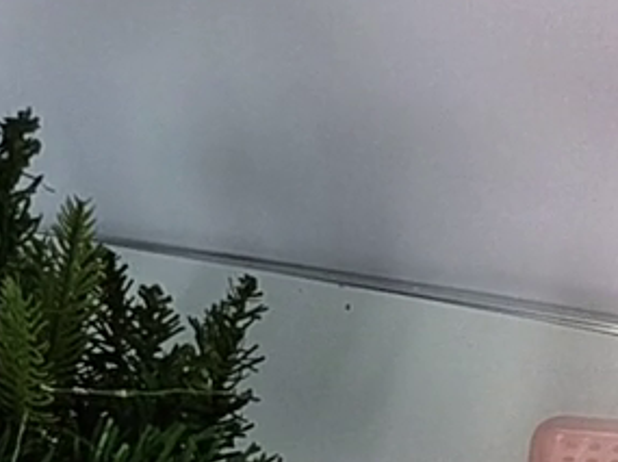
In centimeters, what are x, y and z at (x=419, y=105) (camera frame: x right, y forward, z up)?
(7.7, 50.7, 8.7)

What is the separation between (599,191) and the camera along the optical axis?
0.499 meters

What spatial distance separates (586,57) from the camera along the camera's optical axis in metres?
0.431

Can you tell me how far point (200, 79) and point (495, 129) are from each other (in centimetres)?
22.2

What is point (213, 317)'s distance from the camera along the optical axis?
262 millimetres

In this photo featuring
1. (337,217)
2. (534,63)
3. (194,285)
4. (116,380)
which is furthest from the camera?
(194,285)

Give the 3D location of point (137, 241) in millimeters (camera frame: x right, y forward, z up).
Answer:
(-173, 741, -10)

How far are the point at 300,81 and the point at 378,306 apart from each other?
0.197m

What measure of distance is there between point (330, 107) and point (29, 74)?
0.279 meters

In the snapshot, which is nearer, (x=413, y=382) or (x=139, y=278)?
(x=413, y=382)

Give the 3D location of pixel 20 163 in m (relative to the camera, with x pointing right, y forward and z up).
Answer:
(-0.076, 0.187, 0.019)

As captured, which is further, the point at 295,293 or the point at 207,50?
the point at 295,293

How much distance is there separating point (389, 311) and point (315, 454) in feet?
0.458

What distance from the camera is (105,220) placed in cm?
74.4

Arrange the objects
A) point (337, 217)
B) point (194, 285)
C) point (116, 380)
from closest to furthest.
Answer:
1. point (116, 380)
2. point (337, 217)
3. point (194, 285)

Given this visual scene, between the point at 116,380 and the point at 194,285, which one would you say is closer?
the point at 116,380

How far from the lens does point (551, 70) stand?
17.65 inches

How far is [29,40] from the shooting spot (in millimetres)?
588

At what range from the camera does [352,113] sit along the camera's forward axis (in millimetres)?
535

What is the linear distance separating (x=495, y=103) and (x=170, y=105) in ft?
0.849

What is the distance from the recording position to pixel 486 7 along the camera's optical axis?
0.435 m

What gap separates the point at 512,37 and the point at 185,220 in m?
0.367

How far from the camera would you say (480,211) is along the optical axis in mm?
556
